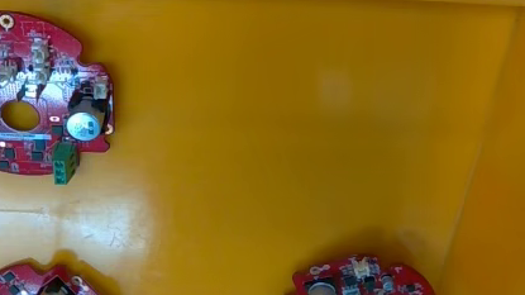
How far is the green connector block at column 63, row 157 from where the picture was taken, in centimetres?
About 24.1 centimetres.

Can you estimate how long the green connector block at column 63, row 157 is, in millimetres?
About 20 millimetres.

